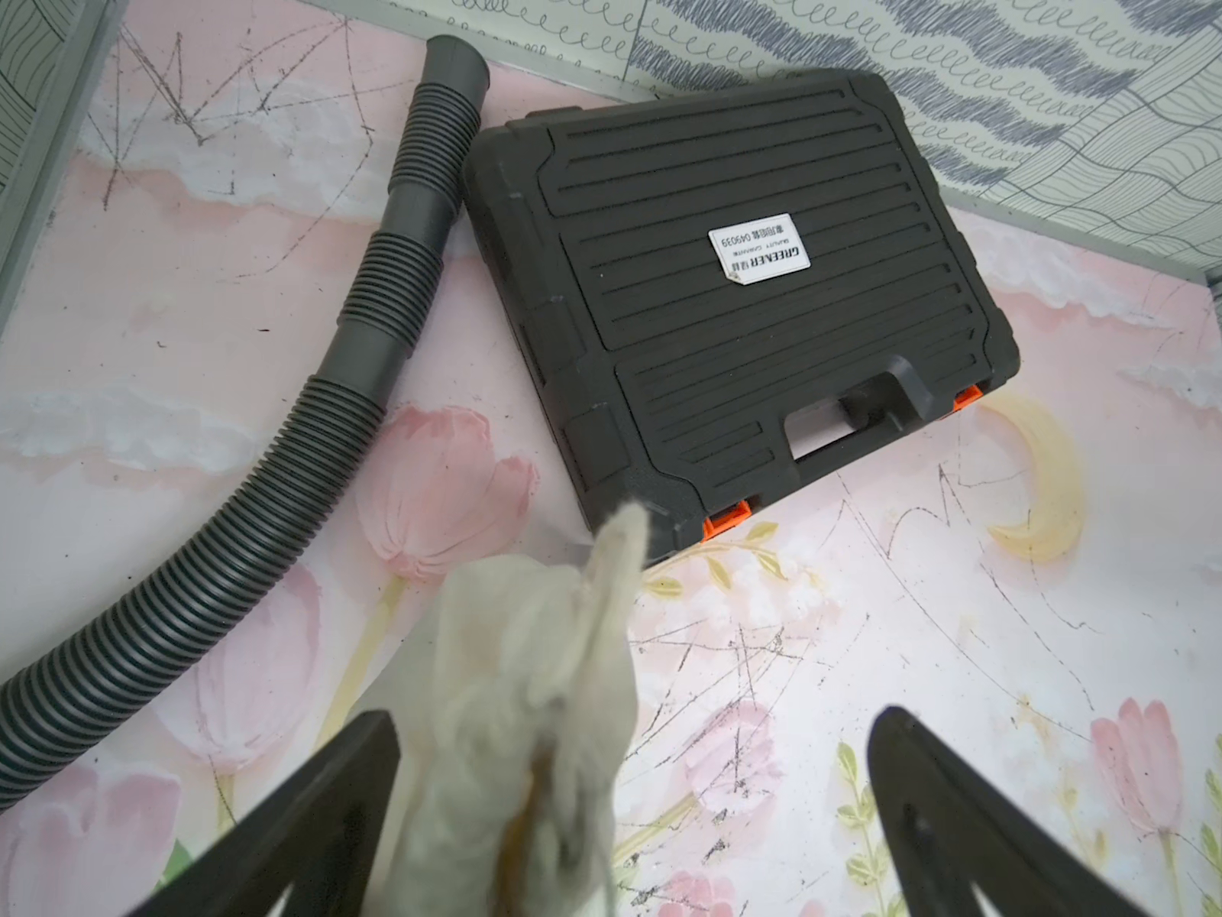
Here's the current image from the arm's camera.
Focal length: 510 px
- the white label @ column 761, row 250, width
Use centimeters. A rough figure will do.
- 4cm.
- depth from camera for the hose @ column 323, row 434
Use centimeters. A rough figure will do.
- 29cm.
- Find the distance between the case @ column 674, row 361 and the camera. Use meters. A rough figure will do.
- 0.32m.
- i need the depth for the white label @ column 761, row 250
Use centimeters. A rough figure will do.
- 36cm.
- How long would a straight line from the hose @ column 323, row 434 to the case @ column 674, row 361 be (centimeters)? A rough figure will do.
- 21cm.
